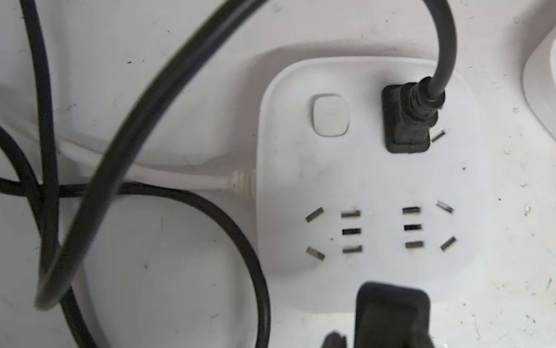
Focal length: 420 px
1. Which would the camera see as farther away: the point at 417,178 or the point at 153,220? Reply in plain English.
Depth comparison of the point at 417,178 and the point at 153,220: the farther is the point at 153,220.
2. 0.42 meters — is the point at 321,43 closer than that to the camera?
yes
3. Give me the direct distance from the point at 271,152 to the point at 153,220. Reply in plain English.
The Euclidean distance from the point at 271,152 to the point at 153,220 measures 0.063 meters.
